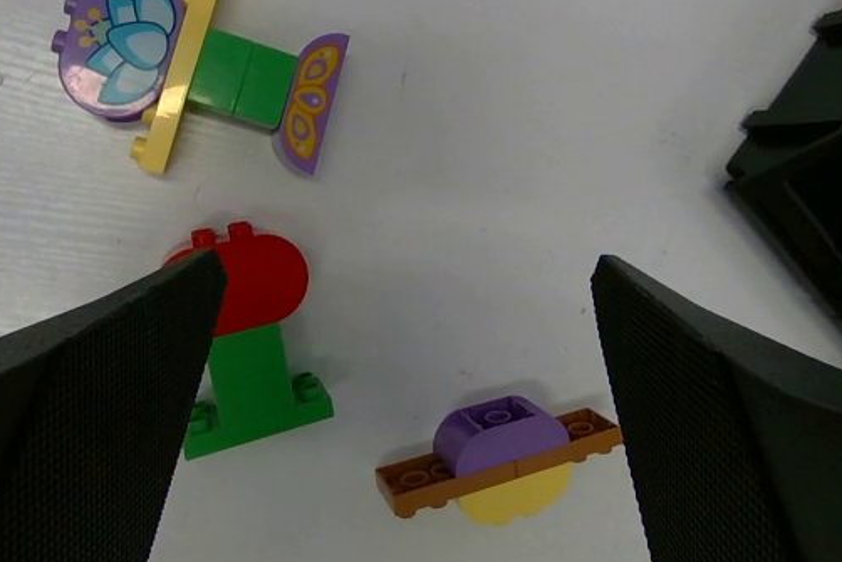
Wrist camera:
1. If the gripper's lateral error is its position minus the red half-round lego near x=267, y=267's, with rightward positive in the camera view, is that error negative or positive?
Positive.
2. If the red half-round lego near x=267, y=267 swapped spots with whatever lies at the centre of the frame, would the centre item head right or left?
Left.
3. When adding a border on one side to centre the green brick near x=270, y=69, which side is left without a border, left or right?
Right.
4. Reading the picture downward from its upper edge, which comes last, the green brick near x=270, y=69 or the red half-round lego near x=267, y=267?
The red half-round lego.
